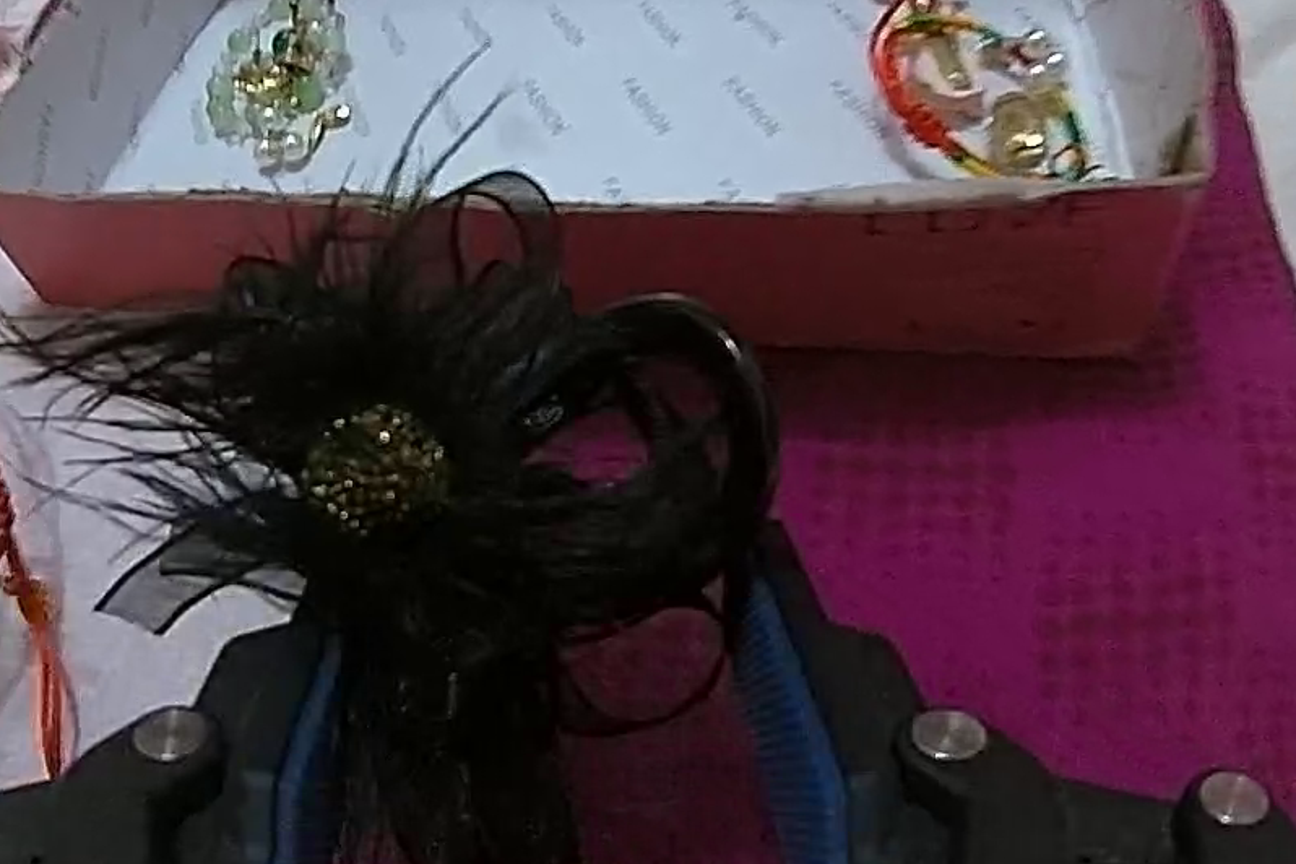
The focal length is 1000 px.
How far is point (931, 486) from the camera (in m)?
0.17
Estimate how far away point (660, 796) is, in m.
0.14
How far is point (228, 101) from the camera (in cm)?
27.8
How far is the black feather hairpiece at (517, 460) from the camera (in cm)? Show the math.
True span ≈ 5.0 cm
Opposite edges: (298, 600), (725, 330)
Span in the image = √((725 - 298)² + (600 - 330)²) = 505 px
Distance from the camera = focal length × true span / span in the image = 1000 × 5.0 / 505 = 9.9 cm
